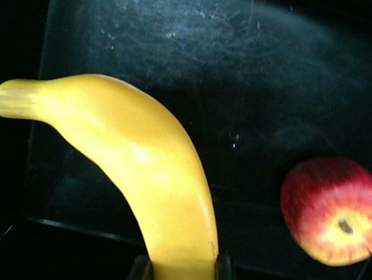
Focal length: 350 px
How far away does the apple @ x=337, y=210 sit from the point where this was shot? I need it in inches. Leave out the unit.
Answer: 8.5
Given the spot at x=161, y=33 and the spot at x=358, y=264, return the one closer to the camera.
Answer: spot at x=161, y=33
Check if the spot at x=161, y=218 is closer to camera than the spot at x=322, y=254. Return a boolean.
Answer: True
